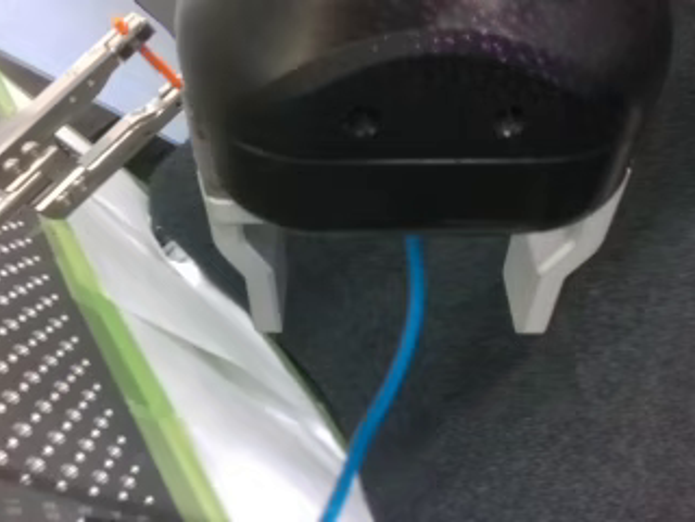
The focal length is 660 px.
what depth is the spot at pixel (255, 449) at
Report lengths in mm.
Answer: approx. 529 millimetres
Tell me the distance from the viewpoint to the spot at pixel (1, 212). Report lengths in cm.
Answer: approx. 20 centimetres
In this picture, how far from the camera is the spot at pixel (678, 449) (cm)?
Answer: approx. 57 centimetres
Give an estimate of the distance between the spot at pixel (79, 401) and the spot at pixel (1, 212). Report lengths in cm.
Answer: approx. 19 centimetres
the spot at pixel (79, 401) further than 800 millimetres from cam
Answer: nope
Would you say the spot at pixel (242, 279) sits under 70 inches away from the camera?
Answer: yep
